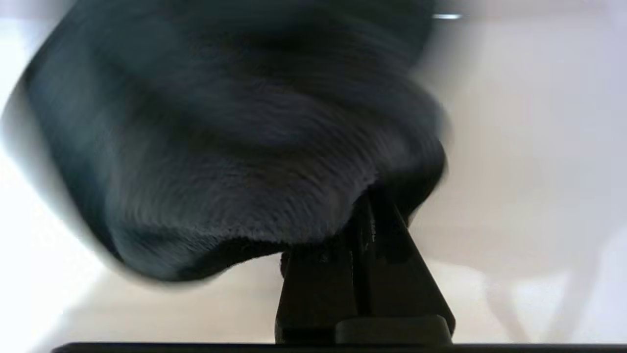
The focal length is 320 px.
* **measured depth of the surface at (507,103):** 5.9 in
* **camera depth of the surface at (470,191):** 6.1 in
* **camera-to-surface at (480,185) distance:** 6.1 in
* **depth reading for the surface at (508,176):** 6.1 in
